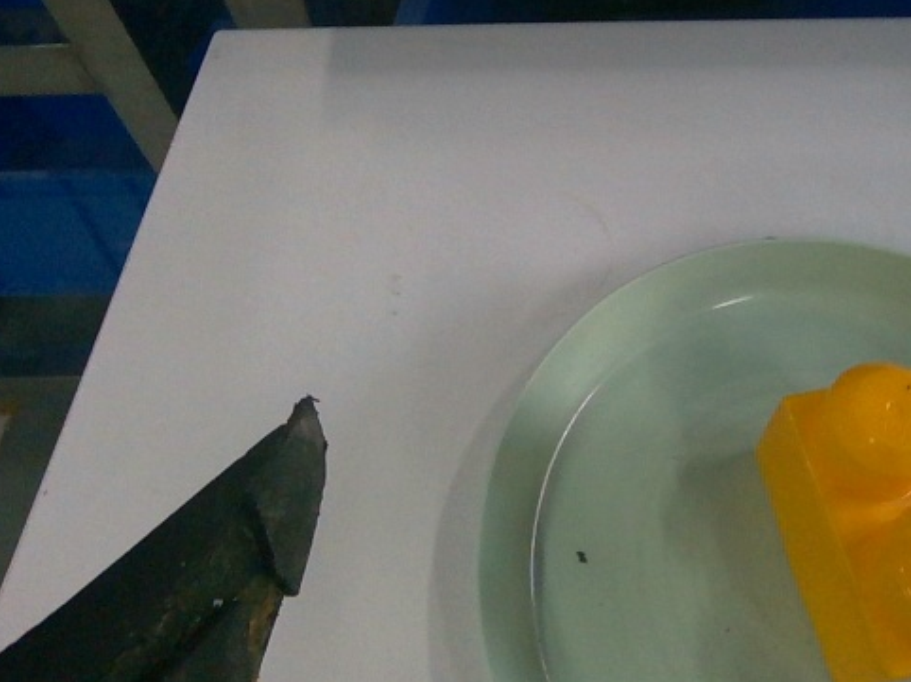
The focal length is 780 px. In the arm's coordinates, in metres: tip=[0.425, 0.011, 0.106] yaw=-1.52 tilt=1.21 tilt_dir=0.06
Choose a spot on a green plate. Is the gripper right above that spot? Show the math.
Green plate: at (637, 590)
Spot straight below the gripper: (623, 667)
Offset right in the picture ≈ 0.005 m
Offset up in the picture ≈ 0.017 m
Picture right, in the arm's axes = (cos(yaw), sin(yaw)) = (cos(-1.52), sin(-1.52)) = (0.051, -0.999)
Picture up, in the arm's axes = (-sin(yaw), cos(yaw)) = (0.999, 0.051)
Move = offset right × picture right + offset up × picture up = 0.005 × (0.051, -0.999) + 0.017 × (0.999, 0.051) = (0.017, -0.004) m
New position = tip + move = (0.425, 0.011) + (0.017, -0.004) = (0.442, 0.007) m
Length of the move = √(0.017² + (-0.004)²) = 0.017 m
Lined up (within 0.02 m)? 0.017 < 0.02, so yes
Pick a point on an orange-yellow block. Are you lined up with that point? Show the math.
Orange-yellow block: at (847, 452)
Spot straight below the gripper: (623, 667)
Offset right in the picture ≈ 0.047 m
Offset up in the picture ≈ 0.028 m
Picture right, in the arm's axes = (cos(yaw), sin(yaw)) = (cos(-1.52), sin(-1.52)) = (0.051, -0.999)
Picture up, in the arm's axes = (-sin(yaw), cos(yaw)) = (0.999, 0.051)
Move = offset right × picture right + offset up × picture up = 0.047 × (0.051, -0.999) + 0.028 × (0.999, 0.051) = (0.030, -0.046) m
New position = tip + move = (0.425, 0.011) + (0.030, -0.046) = (0.455, -0.035) m
Length of the move = √(0.030² + (-0.046)²) = 0.055 m
Lined up (within 0.02 m)? 0.055 ≥ 0.02, so no
